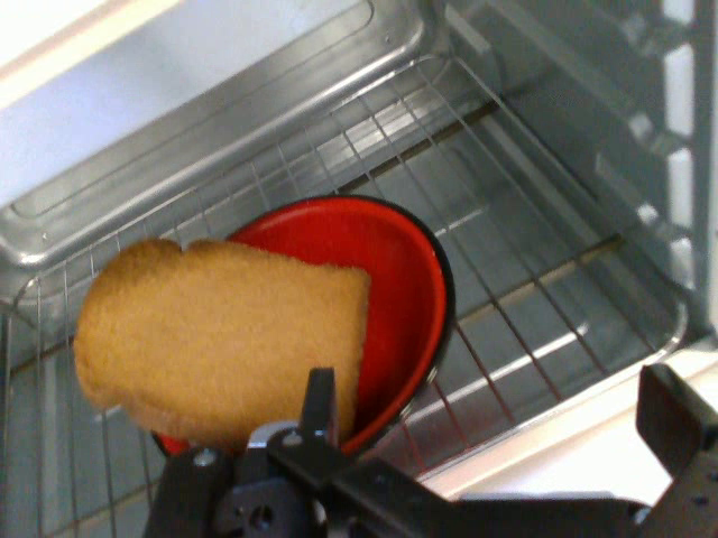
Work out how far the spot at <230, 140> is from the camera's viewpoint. Looks like 0.506 metres.
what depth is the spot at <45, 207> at It's about 0.522 metres away.
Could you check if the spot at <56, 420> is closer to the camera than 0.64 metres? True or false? True
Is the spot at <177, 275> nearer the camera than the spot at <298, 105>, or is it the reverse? Looks like the spot at <177, 275>.
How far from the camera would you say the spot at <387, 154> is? Approximately 0.474 metres.
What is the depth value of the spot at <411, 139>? Approximately 0.474 metres.
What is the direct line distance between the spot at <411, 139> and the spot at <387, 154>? Just about 0.019 metres.
